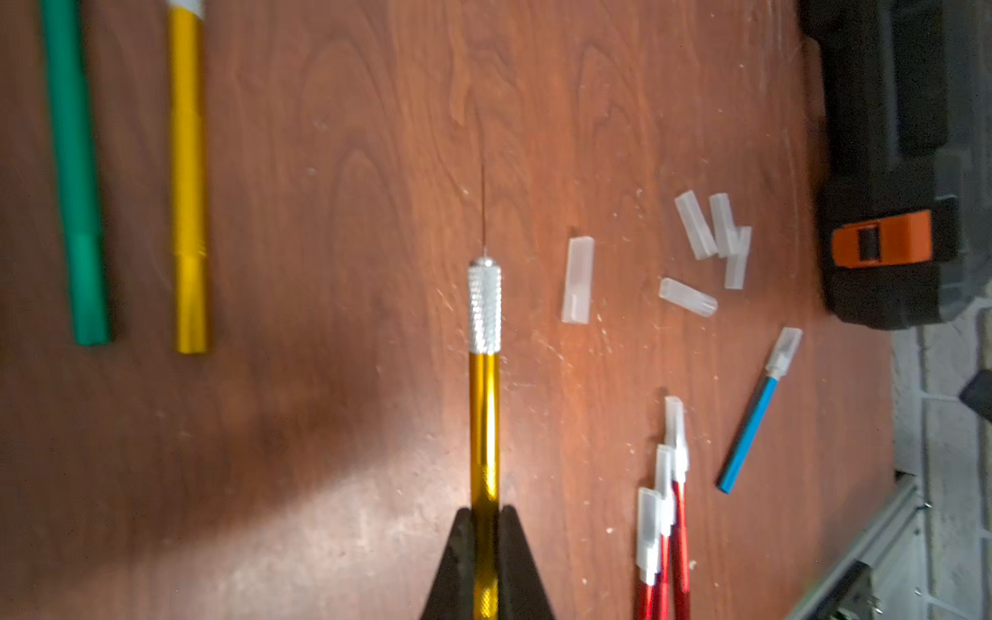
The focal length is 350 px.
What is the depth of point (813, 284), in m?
0.327
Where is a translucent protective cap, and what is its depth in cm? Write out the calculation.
Position in the image: (580, 244)
Endpoints: (574, 323), (582, 237)
Size in pixels = √((582 - 574)² + (323 - 237)²) = 86 px
Actual size ≈ 4.3 cm
Distance = focal length × actual size / size in pixels = 350 × 4.3 / 86 = 17.5 cm
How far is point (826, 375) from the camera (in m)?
0.344
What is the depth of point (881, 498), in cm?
42.8
